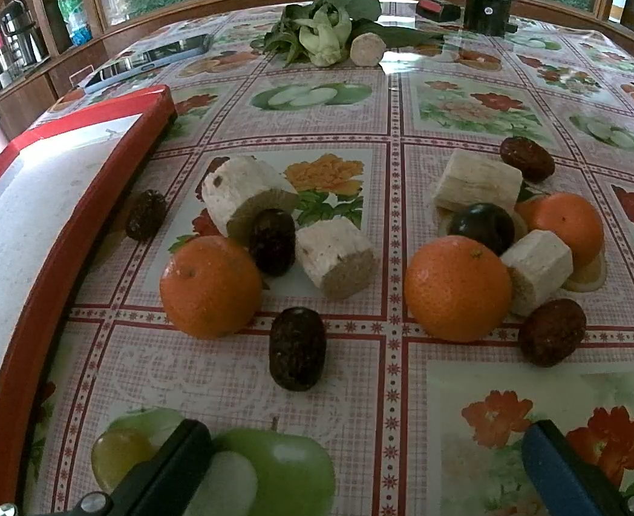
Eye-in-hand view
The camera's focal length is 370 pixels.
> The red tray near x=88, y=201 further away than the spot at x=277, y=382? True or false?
true
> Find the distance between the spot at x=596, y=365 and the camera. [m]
About 0.106 metres from the camera.
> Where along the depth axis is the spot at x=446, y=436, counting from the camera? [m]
The spot at x=446, y=436 sits about 0.100 metres away.
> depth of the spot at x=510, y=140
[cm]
The spot at x=510, y=140 sits about 17.8 centimetres away.
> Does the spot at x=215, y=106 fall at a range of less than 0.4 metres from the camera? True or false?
true
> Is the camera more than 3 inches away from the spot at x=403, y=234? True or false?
true
